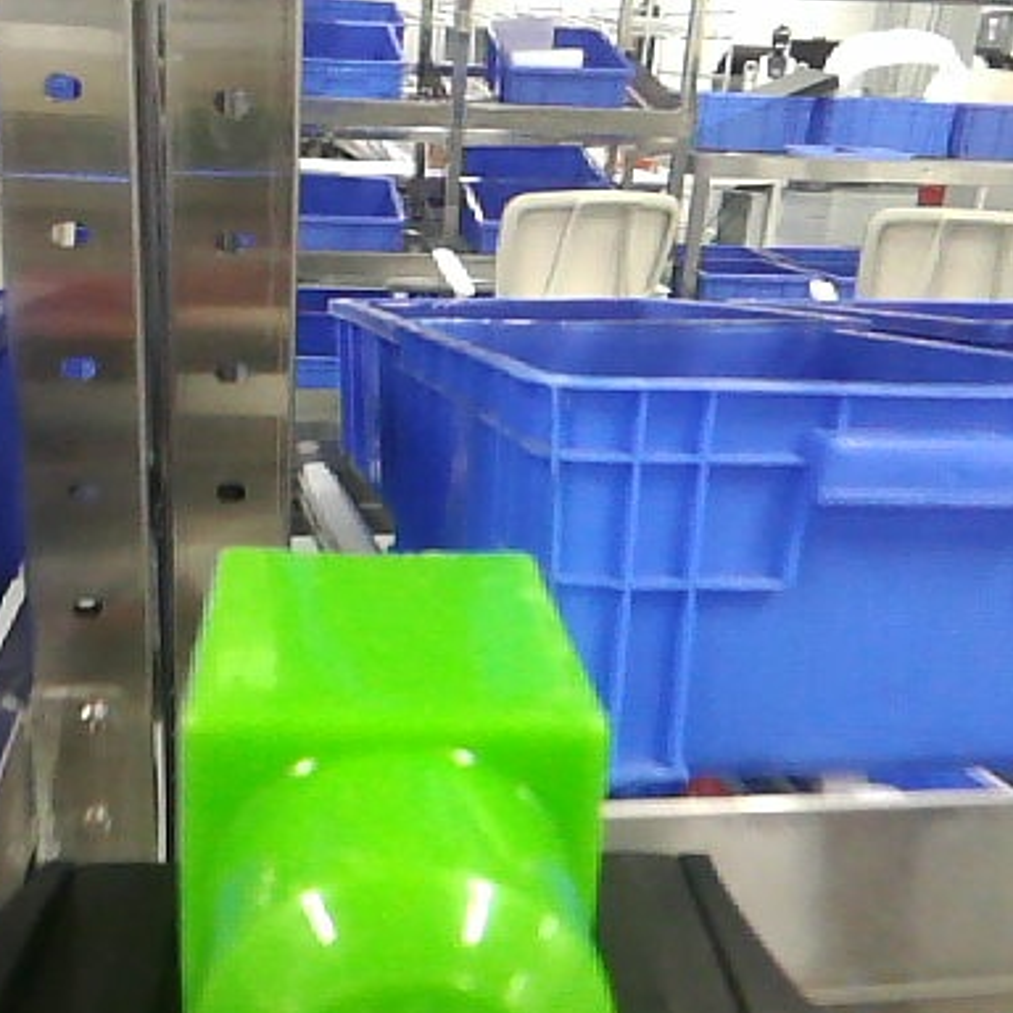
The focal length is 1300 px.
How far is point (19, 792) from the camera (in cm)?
47.8
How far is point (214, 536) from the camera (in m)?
0.532
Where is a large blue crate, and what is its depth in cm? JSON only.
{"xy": [805, 526], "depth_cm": 49.8}
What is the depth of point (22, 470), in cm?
51.0
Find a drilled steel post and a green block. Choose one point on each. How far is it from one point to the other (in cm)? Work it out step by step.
Drilled steel post: at (149, 394), depth ≈ 50.6 cm
Green block: at (389, 713), depth ≈ 8.8 cm
Offset in the image plane ≈ 11.3 cm
Depth offset = 50.6 − 8.8 = 41.8 cm
Straight-line distance = √(offset in the image plane² + depth offset²) = √(11.3² + 41.8²) = 43.3 cm
